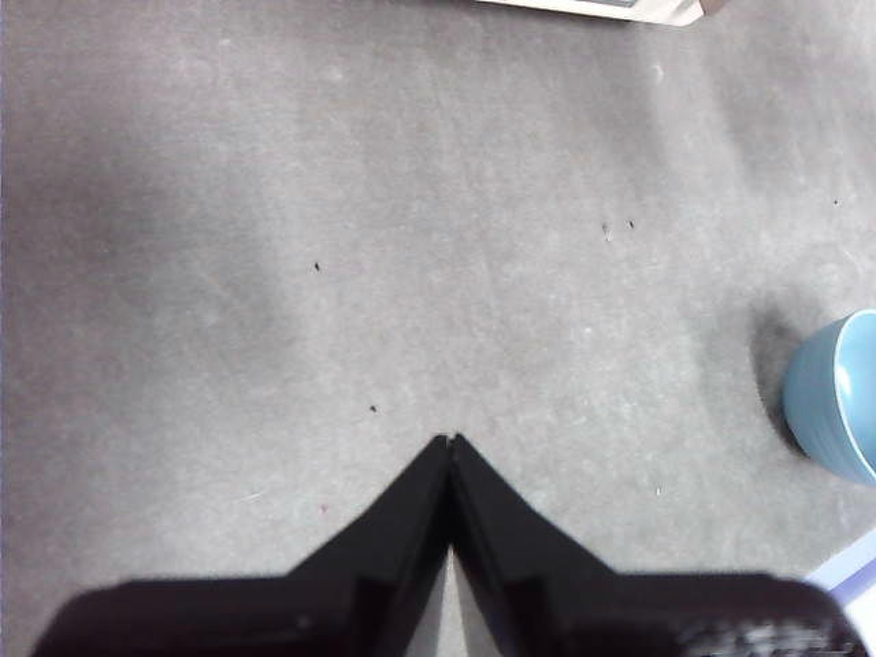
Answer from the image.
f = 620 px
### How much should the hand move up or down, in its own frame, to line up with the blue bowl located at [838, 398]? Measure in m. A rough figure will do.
Go 0.10m down.

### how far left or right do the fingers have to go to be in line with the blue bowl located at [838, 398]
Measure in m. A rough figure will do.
About 0.23m right, I think.

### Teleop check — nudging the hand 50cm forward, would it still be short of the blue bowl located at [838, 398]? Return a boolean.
False

